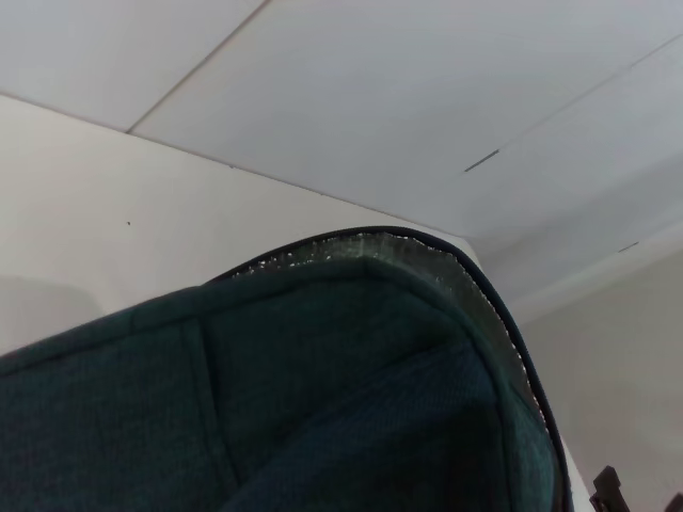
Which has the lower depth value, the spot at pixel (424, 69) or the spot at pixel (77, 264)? The spot at pixel (77, 264).
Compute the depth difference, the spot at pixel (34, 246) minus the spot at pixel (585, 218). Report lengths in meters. About -0.650 metres.
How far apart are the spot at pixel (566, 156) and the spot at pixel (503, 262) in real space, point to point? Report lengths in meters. About 0.355 metres.
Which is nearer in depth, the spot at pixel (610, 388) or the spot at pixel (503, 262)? The spot at pixel (503, 262).
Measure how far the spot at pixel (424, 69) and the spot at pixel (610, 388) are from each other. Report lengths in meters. About 1.219 metres.
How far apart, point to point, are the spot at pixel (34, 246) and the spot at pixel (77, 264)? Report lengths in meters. About 0.026 metres.
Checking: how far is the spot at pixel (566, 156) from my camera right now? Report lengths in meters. About 0.771 metres.
